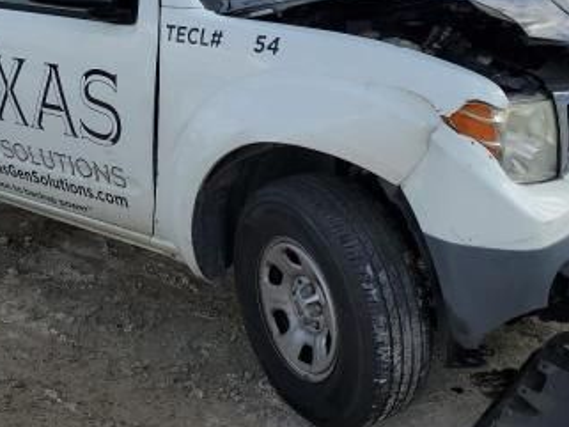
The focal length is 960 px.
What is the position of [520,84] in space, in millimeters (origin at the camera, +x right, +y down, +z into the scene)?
(700, -386, 2866)

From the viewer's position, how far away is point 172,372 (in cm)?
373

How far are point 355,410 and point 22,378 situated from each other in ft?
4.52

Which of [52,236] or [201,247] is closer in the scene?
[201,247]

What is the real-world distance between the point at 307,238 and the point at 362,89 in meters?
0.50

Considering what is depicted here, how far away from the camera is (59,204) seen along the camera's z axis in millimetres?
3987

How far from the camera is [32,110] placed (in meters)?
3.83

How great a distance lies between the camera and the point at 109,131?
11.8ft

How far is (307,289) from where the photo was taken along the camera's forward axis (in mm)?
3184

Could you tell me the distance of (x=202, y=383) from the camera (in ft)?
12.0

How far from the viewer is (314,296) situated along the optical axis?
316cm

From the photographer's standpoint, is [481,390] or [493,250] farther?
[481,390]

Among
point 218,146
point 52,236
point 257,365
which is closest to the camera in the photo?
point 218,146

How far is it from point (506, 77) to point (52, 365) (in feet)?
6.83

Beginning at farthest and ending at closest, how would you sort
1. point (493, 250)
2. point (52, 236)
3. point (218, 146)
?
point (52, 236), point (218, 146), point (493, 250)

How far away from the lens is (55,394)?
141 inches

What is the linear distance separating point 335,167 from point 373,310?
539 millimetres

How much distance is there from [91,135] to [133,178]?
10.2 inches

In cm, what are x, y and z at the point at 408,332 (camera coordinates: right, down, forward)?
(37, 35, 293)

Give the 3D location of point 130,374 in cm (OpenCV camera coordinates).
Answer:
(-59, 62, 372)

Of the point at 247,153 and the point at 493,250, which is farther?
the point at 247,153

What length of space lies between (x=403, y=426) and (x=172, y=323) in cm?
120

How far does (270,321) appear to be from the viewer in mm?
3321
